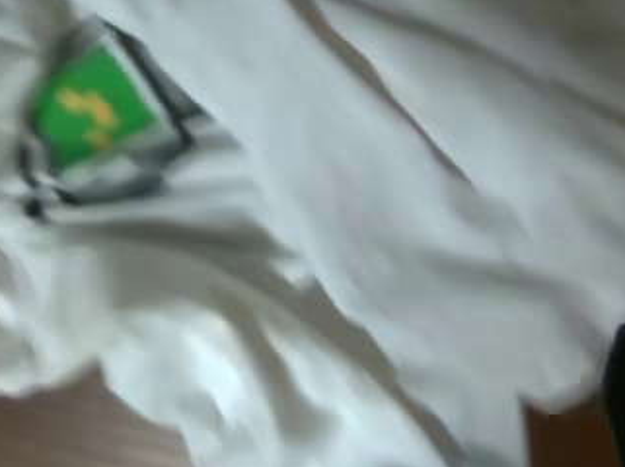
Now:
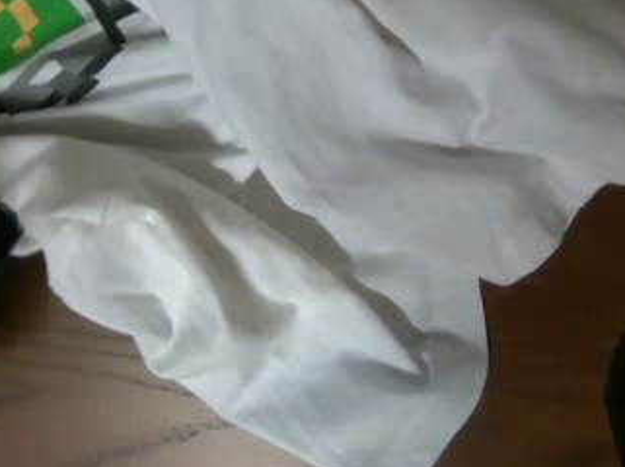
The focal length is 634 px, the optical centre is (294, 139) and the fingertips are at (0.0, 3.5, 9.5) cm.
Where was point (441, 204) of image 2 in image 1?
[485, 320]
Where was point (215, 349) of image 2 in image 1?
[261, 450]
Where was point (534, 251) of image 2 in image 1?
[570, 369]
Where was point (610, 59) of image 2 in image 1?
out of view
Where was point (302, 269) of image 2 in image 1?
[351, 378]
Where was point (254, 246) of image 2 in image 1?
[306, 353]
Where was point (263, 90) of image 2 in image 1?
[326, 203]
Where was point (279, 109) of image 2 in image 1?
[339, 223]
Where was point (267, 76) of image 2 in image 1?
[331, 191]
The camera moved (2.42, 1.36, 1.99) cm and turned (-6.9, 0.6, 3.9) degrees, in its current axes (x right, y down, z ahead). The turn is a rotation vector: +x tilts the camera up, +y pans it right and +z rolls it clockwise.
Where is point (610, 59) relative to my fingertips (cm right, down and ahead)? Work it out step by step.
Same point in image 1: out of view, so can't triangulate
Depth by eye ≈ 24.4 cm
Right of the camera = (x − centre x) × depth ÷ focal length = (610 − 294) × 24.4 ÷ 634 = 12.2 cm
Down from the camera = (y − centre y) × depth ÷ focal length = (59 − 139) × 24.4 ÷ 634 = -3.1 cm
From the fingertips = (right, down, depth) − fingertips = (12.2, -3.1, 24.4) − (0.0, 3.5, 9.5) = (12.2, -6.6, 14.9) cm
Between the fingers? no
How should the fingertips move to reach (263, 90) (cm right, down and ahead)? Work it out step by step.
Same point in image 1: (326, 203)
Lens distortion: small
With the camera's turn undone = (326, 203) rotated by (6.9, -0.6, -3.9) degrees = (321, 124)
Disparity in x = 321 − 263 = 58 px
Pixels from centre = 321 − 294 = 27 px
Depth = (focal length × move right − pixels from centre × move ahead) ÷ disparity = (634 × 2.42 − 27 × 1.99) ÷ 58 = (1534.28 − 53.73) ÷ 58 = 1480.55 ÷ 58 = 25.5 cm
Right of the camera = (x − centre x) × depth ÷ focal length = (263 − 294) × 25.5 ÷ 634 = -1.2 cm
Down from the camera = (y − centre y) × depth ÷ focal length = (90 − 139) × 25.5 ÷ 634 = -2.0 cm
From the fingertips = (right, down, depth) − fingertips = (-1.2, -2.0, 25.5) − (0.0, 3.5, 9.5) = (-1.2, -5.5, 16.0) cm
Between the fingers? no
